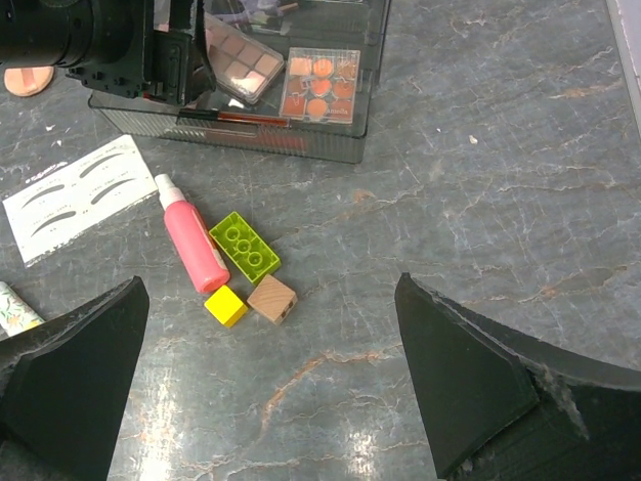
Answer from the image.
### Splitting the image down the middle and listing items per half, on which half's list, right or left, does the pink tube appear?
Left.

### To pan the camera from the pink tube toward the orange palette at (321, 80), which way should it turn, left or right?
Right.

